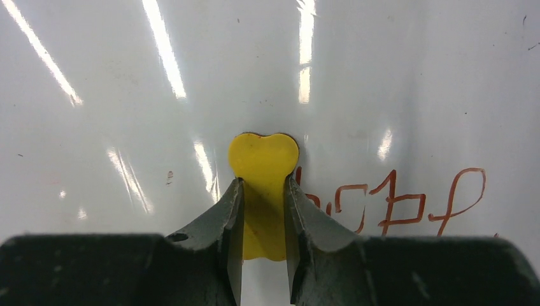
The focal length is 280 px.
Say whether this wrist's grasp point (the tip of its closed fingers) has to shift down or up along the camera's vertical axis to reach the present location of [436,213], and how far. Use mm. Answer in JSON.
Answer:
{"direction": "down", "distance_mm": 20}

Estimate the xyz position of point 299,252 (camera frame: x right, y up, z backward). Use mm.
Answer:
(9, -30, -84)

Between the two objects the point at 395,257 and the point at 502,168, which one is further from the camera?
the point at 502,168

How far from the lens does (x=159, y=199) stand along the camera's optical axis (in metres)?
0.170

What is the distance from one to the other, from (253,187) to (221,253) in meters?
0.077

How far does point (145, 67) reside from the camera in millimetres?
154

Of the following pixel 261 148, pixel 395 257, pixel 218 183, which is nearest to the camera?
pixel 395 257

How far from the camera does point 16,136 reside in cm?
16.3

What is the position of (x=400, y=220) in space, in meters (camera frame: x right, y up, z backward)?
(0.081, -0.041, -0.168)

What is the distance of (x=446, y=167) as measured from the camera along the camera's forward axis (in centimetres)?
15.9

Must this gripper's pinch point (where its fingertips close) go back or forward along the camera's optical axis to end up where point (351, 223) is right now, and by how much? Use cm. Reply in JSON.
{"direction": "forward", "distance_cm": 2.0}

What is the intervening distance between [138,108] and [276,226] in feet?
0.341

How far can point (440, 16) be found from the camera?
0.142m

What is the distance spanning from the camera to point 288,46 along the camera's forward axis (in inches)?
5.84

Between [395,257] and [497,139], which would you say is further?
[497,139]

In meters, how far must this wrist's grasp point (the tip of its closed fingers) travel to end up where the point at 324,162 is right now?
0.038

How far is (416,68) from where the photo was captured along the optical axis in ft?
0.486

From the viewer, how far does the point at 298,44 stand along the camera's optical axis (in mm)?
148

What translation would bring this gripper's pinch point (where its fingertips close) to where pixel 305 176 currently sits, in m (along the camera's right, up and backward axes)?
(0.024, 0.004, -0.014)

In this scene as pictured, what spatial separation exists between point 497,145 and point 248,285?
17.9cm

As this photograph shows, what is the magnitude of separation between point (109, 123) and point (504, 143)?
228 mm

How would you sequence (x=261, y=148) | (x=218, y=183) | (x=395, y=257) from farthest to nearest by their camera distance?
(x=218, y=183)
(x=261, y=148)
(x=395, y=257)

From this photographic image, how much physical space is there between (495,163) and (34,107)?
27.0cm

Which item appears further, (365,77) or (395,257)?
(365,77)

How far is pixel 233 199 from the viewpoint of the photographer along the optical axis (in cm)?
11.0

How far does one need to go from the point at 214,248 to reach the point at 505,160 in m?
0.177

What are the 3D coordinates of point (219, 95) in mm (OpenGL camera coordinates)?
(-28, 33, -155)
